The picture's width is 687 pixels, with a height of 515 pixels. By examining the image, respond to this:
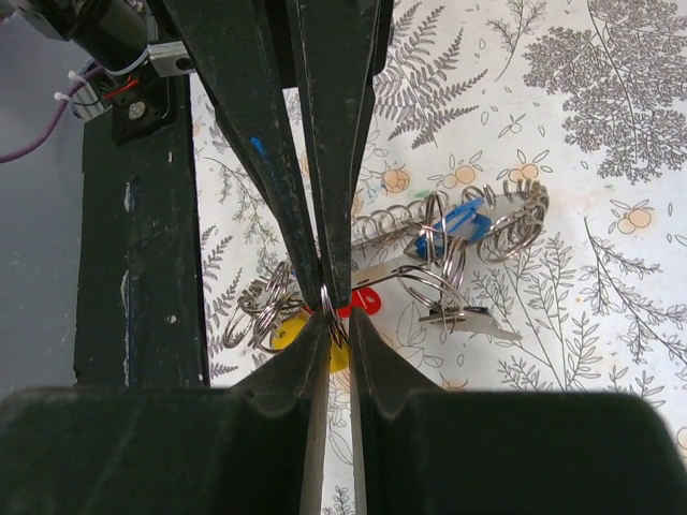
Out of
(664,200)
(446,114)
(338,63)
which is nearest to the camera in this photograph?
(338,63)

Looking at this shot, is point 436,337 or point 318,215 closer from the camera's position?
point 318,215

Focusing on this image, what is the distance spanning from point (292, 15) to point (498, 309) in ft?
0.610

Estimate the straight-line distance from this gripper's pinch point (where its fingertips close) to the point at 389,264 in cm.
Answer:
11.5

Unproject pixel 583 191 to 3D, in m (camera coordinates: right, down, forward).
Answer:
(0.132, -0.039, 0.230)

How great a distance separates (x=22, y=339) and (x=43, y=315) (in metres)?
0.028

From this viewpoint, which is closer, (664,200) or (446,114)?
(664,200)

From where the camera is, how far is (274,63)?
0.298 ft

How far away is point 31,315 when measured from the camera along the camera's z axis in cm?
36.9

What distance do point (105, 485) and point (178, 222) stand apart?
33.5 centimetres

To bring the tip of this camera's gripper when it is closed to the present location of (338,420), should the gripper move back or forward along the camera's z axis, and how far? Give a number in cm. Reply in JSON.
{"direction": "forward", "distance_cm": 9.1}

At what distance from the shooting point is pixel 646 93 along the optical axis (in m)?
0.235

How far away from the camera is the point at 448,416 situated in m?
0.039

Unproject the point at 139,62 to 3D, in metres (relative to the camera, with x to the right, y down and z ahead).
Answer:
(-0.197, -0.191, 0.401)

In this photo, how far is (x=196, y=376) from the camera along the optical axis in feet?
0.940

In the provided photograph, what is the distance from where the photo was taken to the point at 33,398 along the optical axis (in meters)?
0.033

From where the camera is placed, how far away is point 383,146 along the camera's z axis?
0.288 meters

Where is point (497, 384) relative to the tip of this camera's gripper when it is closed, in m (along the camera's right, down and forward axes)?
(0.080, 0.044, 0.067)

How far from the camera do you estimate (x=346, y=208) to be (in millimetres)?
106

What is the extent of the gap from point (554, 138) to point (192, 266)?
0.856 feet

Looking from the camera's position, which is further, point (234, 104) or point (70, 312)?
point (70, 312)

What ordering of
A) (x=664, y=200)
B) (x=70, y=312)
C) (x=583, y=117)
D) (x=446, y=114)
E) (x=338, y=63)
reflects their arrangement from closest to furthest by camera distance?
(x=338, y=63), (x=664, y=200), (x=583, y=117), (x=446, y=114), (x=70, y=312)

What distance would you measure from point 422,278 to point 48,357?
31.4cm

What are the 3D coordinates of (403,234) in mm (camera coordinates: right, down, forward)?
(37, -17, 262)

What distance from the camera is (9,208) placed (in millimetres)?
438

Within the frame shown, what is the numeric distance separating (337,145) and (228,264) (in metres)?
0.224

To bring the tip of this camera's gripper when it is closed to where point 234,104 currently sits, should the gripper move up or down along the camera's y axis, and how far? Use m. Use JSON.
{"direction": "up", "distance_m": 0.054}
